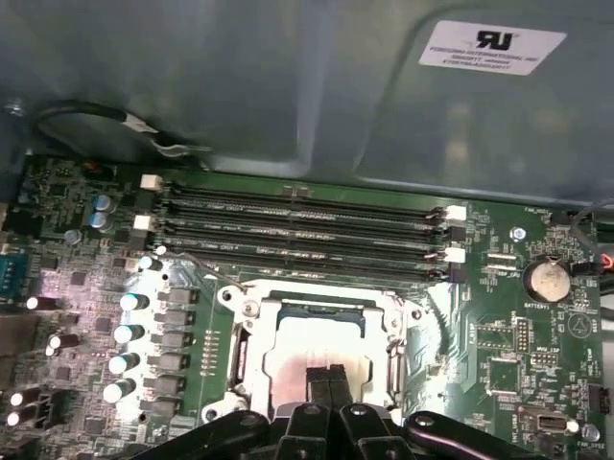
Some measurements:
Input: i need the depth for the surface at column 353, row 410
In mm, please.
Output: 112 millimetres
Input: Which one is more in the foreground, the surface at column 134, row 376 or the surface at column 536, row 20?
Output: the surface at column 536, row 20
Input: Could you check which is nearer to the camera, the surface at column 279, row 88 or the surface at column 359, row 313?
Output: the surface at column 279, row 88
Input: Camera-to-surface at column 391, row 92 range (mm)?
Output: 117 millimetres
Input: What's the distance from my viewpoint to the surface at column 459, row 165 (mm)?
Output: 167 millimetres
